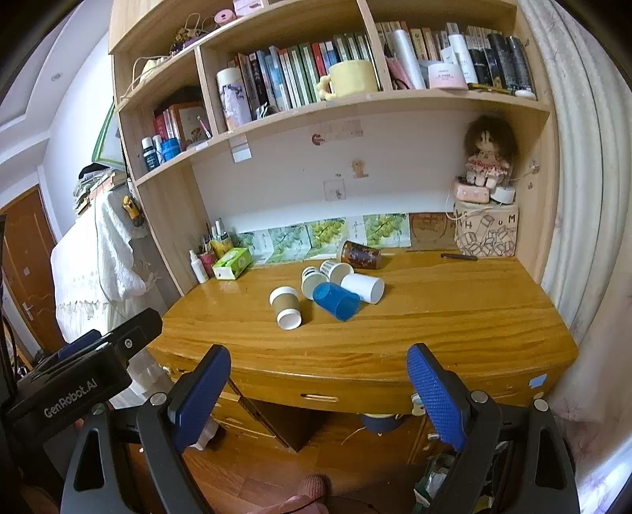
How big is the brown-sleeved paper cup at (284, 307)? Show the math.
Real span ≈ 10.2 cm
Opposite edges: (282, 286), (287, 329)
Span in pixels = sqrt((287 - 282)^2 + (329 - 286)^2) = 43 px
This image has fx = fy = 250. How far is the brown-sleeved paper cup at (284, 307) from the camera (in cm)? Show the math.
Depth = focal length * real span / span in pixels = 250 * 10.2 / 43 = 59.3 cm
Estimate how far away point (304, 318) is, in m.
0.57
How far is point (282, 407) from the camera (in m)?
0.78
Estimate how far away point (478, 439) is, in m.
0.05
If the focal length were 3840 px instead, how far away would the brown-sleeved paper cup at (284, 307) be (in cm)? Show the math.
Depth = focal length * real span / span in pixels = 3840 * 10.2 / 43 = 910.9 cm
